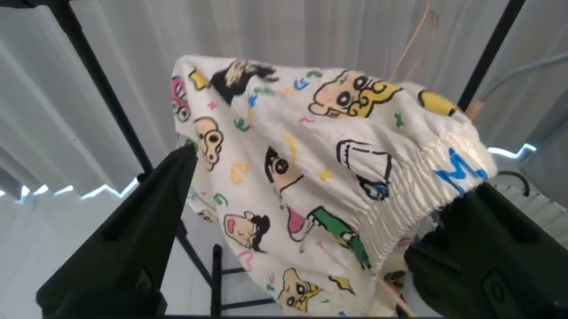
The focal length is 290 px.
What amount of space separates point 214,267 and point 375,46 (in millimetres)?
1116

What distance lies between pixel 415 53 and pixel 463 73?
0.262 metres

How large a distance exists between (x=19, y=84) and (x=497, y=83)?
1.958 meters

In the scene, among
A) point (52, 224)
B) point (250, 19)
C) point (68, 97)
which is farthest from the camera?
point (52, 224)

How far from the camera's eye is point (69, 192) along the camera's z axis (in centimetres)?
152.2

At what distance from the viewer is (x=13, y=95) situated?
3.596ft

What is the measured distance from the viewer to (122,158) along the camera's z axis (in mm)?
1406

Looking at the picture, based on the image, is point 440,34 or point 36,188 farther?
point 36,188

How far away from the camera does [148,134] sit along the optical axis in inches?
51.19

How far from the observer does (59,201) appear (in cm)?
148.6

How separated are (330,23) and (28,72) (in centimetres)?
110.8

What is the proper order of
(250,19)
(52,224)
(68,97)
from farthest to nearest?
(52,224) > (68,97) > (250,19)

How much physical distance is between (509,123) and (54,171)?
2.309m

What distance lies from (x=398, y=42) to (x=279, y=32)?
1.514ft

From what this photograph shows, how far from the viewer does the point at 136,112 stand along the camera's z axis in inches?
47.81

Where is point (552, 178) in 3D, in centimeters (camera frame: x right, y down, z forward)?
(134.4, 8.7, 142.9)

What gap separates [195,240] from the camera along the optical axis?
134.0 centimetres

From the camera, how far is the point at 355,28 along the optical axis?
3.432ft

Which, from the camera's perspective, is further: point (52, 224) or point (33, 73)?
point (52, 224)

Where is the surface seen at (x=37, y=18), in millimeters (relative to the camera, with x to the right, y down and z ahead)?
(-795, -464, 921)

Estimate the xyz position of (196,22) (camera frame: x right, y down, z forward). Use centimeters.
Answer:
(-29.7, -47.6, 97.9)

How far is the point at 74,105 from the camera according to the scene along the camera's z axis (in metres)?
1.160

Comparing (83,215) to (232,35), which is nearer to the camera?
(232,35)
